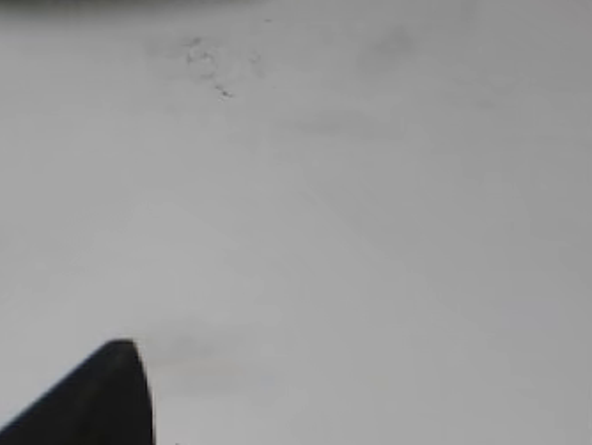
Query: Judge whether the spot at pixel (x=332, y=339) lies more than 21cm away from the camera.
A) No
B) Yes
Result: B
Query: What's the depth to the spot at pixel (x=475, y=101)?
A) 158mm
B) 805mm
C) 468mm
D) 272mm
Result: C
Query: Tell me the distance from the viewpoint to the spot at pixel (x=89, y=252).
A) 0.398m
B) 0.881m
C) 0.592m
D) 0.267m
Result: A
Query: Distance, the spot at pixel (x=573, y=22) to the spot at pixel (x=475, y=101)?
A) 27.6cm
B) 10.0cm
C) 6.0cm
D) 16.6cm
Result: B
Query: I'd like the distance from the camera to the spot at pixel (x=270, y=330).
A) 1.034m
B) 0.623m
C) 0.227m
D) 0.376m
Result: D
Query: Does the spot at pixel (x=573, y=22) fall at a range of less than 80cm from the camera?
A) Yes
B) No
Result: A
